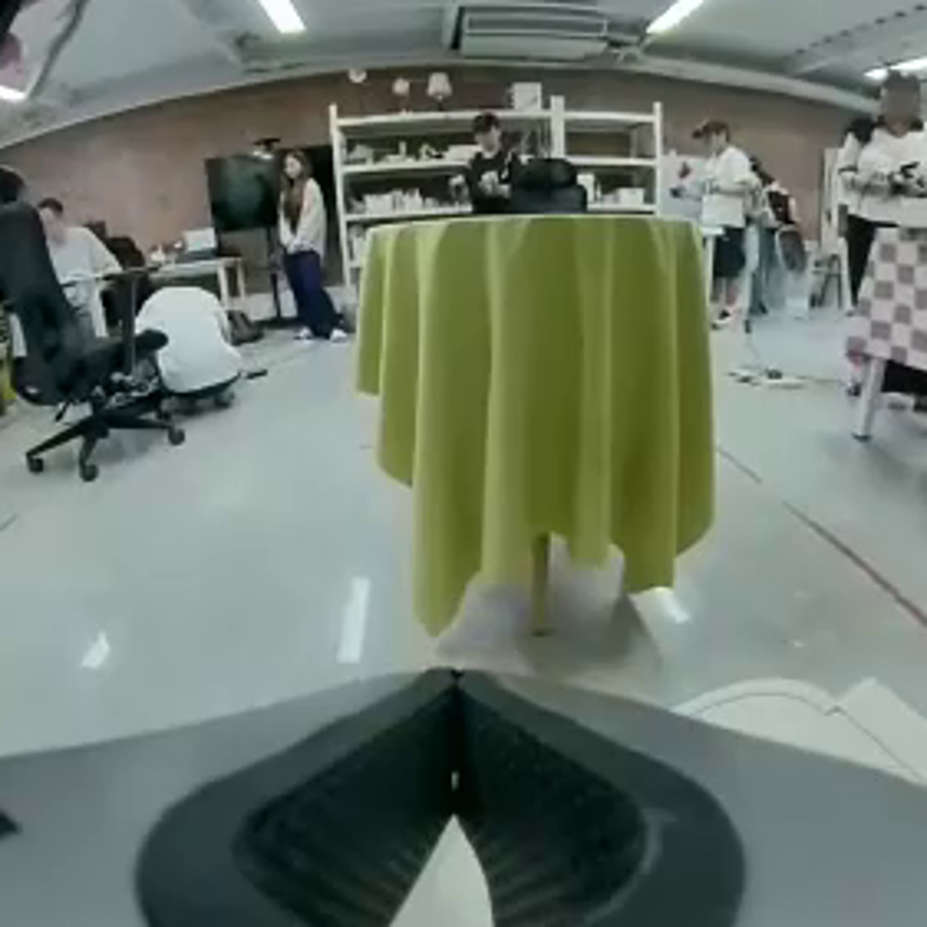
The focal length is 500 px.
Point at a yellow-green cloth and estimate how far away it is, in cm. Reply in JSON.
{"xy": [542, 381], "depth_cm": 68.0}
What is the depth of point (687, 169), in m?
4.175
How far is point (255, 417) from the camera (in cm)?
220.0
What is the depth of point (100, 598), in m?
1.002
